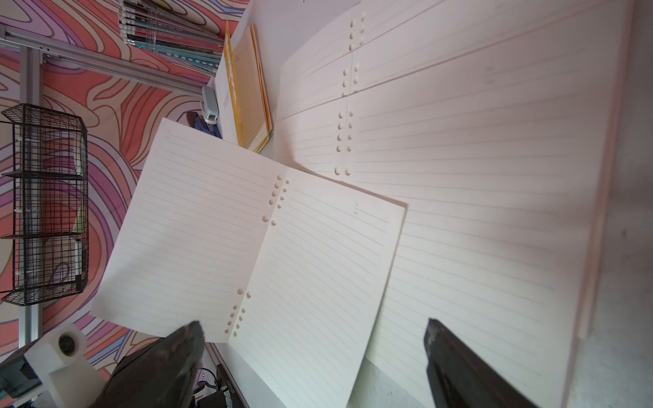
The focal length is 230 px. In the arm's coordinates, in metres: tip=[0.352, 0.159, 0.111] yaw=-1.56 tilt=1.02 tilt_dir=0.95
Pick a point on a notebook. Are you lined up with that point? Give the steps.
Notebook: pixel (252, 248)
Where the gripper would land if lowered vertically: (432, 291)
Gap right in the image ≈ -0.203 m
Gap up in the image ≈ 0.010 m
Image right, in the arm's axes = (cos(yaw), sin(yaw)) = (cos(-1.56), sin(-1.56)) = (0.011, -1.000)
Image up, in the arm's axes = (-sin(yaw), cos(yaw)) = (1.000, 0.011)
Move = gap right × image right + gap up × image up = -0.203 × (0.011, -1.000) + 0.010 × (1.000, 0.011) = (0.008, 0.203) m
New position = tip + move = (0.352, 0.159) + (0.008, 0.203) = (0.360, 0.362) m
Distance to move = √(0.008² + 0.203²) = 0.203 m
Lined up (within 0.02 m)? 0.203 ≥ 0.02, so no
